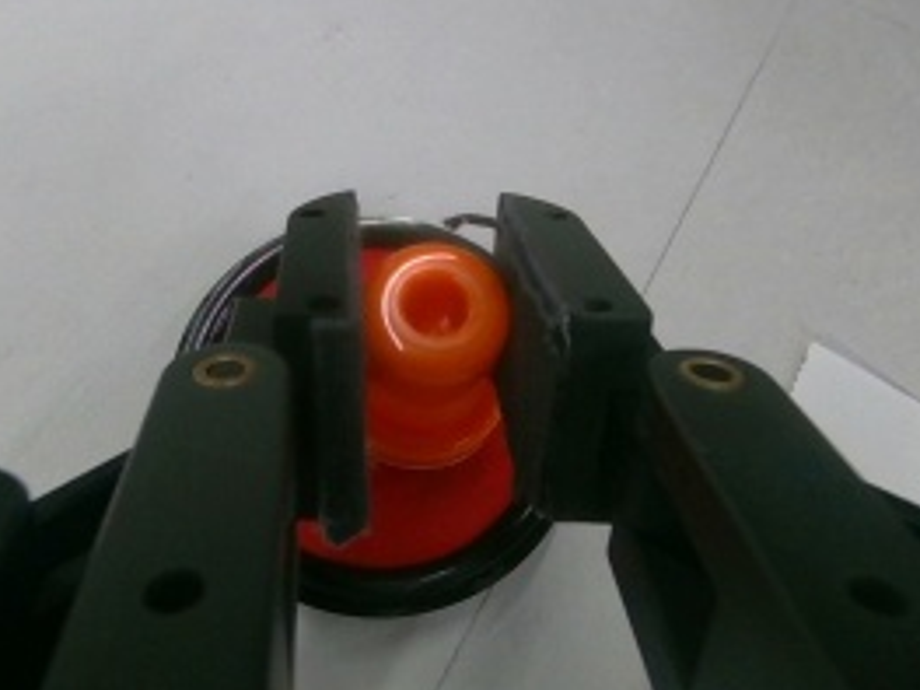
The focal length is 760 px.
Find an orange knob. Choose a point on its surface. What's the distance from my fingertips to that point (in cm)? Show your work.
Where the fingertips would meet: pixel (408, 300), depth ≈ 10.8 cm
Orange knob: pixel (432, 295), depth ≈ 10.2 cm
Ahead = object depth − fingertip depth = 10.2 − 10.8 = -0.6 cm
Right of the fingertips ≈ 0.3 cm
Down from the fingertips ≈ 0.0 cm
Straight-line distance = √(ahead² + right² + down²) = √((-0.6)² + 0.3² + 0.0²) = 0.7 cm
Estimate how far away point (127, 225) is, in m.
0.146
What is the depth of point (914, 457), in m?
0.140
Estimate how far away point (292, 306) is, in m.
0.082
